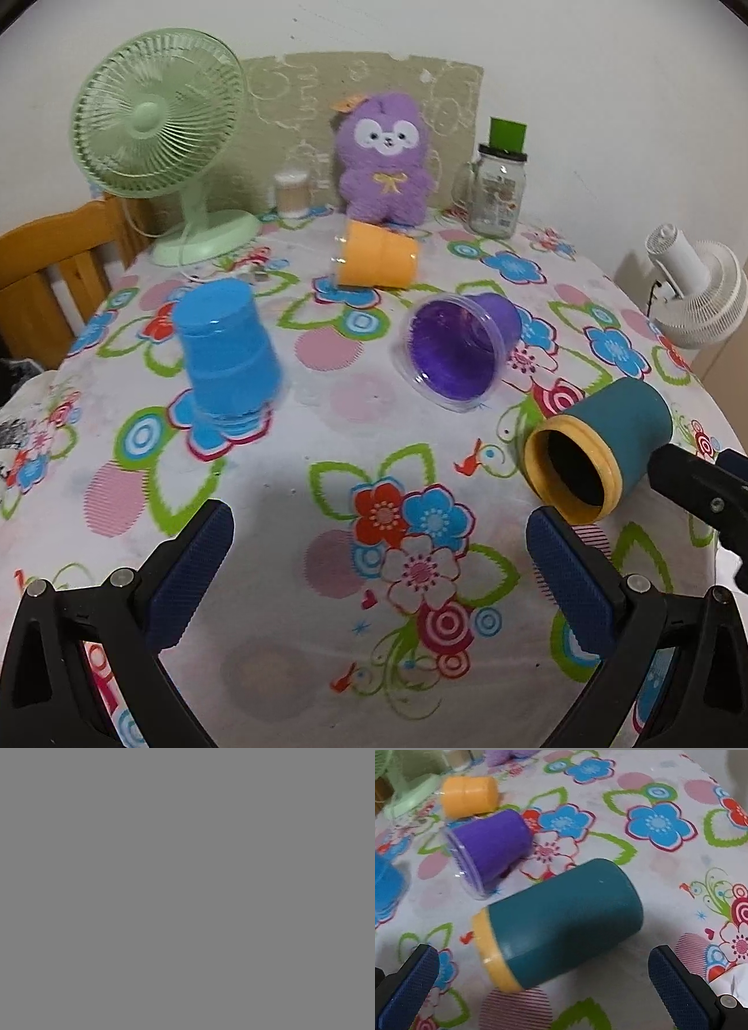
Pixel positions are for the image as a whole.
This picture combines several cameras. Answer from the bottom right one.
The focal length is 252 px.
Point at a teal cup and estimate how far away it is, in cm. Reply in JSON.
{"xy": [561, 922], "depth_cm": 14.9}
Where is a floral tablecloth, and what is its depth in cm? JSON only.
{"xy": [659, 823], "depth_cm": 25.3}
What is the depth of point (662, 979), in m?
0.09
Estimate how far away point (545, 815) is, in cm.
31.8
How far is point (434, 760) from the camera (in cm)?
57.1
